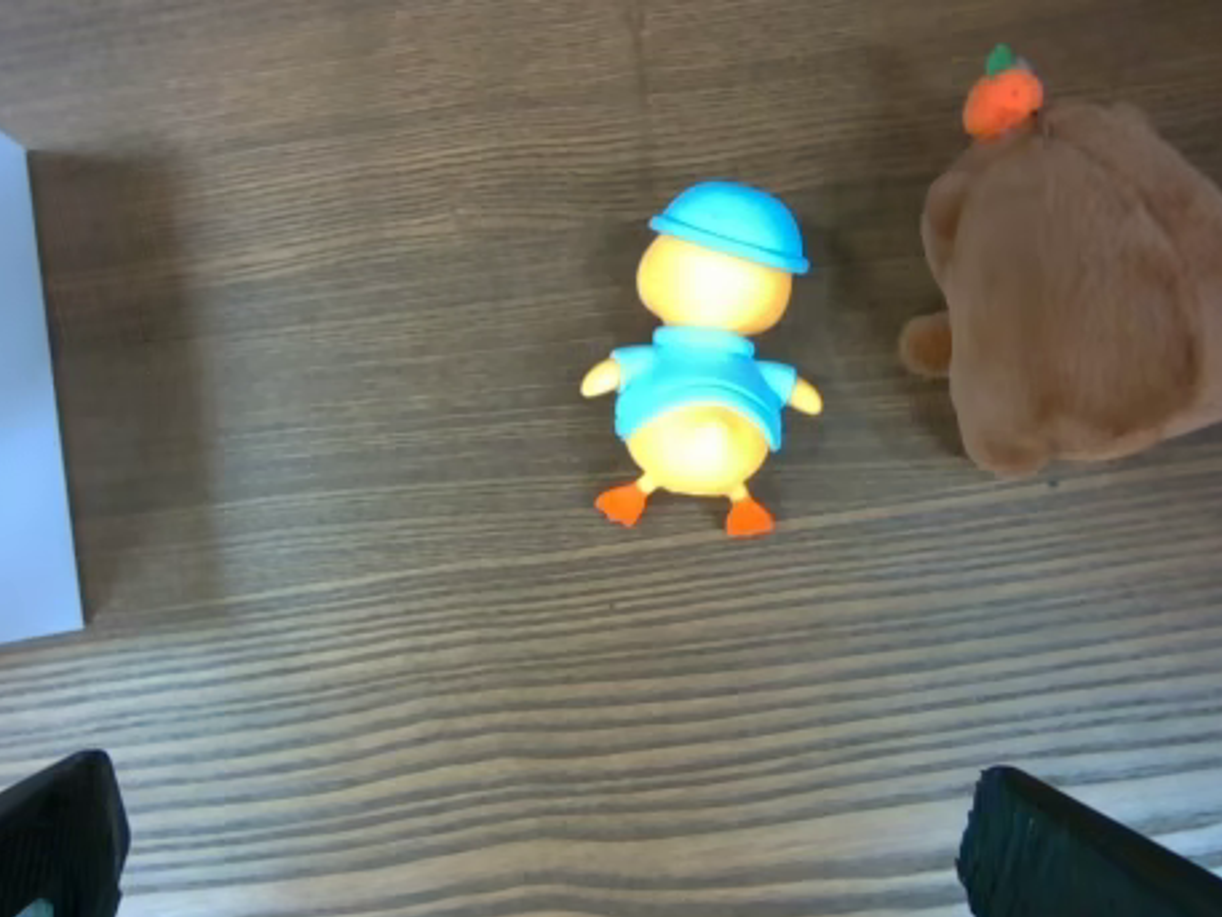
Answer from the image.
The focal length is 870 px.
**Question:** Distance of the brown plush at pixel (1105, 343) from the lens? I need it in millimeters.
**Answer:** 239

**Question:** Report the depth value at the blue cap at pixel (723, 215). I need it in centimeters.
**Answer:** 27.3

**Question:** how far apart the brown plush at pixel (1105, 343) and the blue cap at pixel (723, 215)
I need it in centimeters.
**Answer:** 11.5

